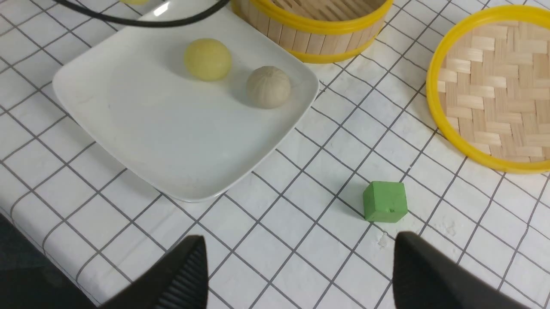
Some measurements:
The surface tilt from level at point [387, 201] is 4 degrees.
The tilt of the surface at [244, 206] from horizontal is 0 degrees.
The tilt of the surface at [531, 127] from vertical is 73 degrees.
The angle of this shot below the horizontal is 60 degrees.
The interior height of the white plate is 1.4 cm.
